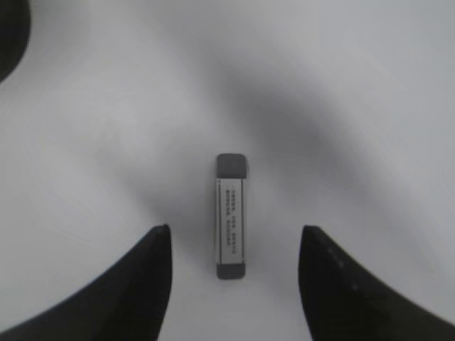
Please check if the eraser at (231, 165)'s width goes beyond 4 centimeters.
no
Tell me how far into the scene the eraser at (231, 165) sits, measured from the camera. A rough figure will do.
around 20 centimeters
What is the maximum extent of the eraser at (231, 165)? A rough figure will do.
around 7 centimeters
